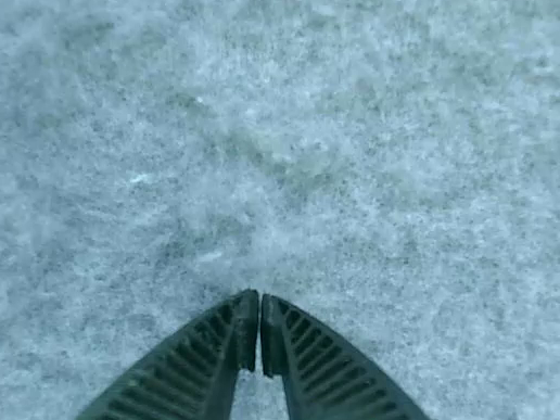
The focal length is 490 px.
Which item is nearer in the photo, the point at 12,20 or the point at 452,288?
the point at 452,288

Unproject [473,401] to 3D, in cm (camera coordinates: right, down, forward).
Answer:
(5.1, 5.0, 12.7)

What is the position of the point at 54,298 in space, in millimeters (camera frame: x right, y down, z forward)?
(-62, 25, 138)

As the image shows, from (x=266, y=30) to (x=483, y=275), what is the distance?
3.70 inches

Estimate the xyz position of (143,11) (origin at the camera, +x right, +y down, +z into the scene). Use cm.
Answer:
(-4.1, -6.0, 15.0)

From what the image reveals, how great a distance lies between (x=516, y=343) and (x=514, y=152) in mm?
53

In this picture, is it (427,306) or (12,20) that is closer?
(427,306)

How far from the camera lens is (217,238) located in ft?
0.452

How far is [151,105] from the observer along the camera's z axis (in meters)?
0.145

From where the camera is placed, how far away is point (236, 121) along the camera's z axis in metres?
0.143

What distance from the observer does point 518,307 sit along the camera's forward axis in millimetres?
130

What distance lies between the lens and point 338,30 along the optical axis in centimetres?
14.6

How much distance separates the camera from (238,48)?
14.6cm

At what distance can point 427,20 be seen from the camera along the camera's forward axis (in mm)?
145

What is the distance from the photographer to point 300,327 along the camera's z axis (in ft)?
0.364

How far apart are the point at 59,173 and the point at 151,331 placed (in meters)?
0.053

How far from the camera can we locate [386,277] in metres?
0.133

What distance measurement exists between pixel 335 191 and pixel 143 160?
2.21 inches

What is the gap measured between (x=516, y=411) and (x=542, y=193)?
59mm
